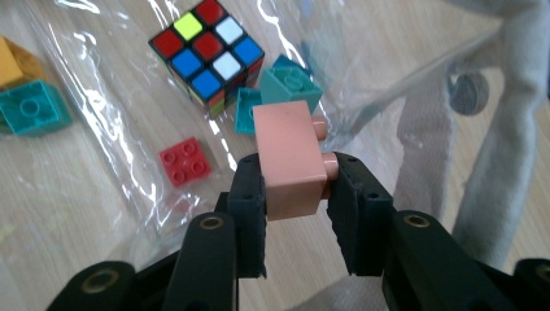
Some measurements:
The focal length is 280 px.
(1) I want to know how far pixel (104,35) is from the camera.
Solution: Somewhere near 23.3 cm.
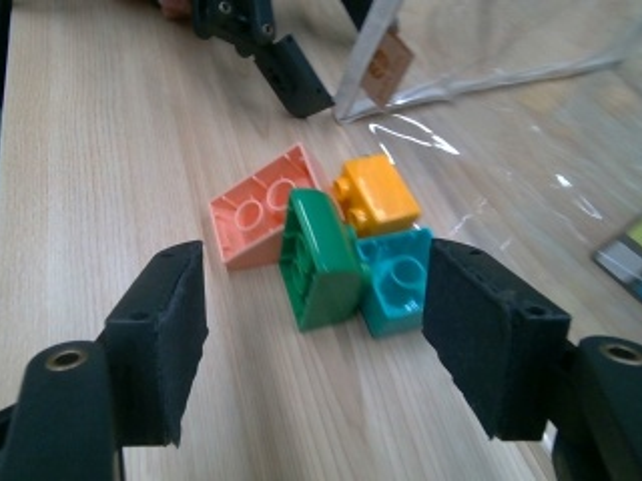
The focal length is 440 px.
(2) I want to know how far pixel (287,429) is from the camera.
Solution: Somewhere near 14.7 cm.
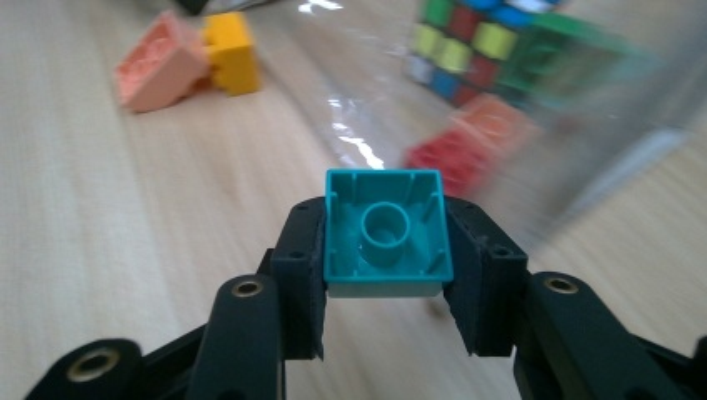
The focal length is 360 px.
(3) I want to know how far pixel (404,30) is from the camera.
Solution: Somewhere near 25.8 cm.
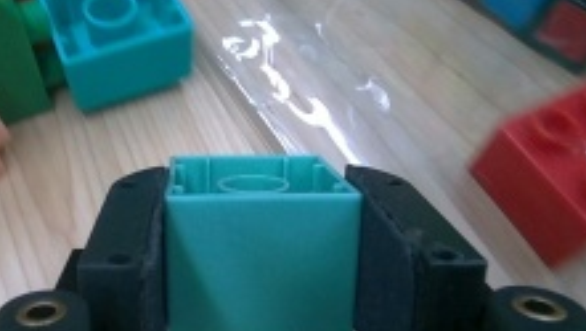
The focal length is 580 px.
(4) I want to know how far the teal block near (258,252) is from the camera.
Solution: Somewhere near 8.3 cm.
